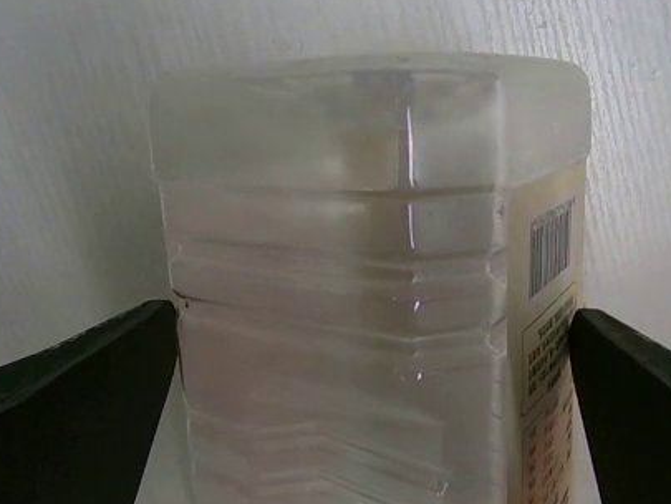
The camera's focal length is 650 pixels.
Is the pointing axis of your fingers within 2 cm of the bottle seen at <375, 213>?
No.
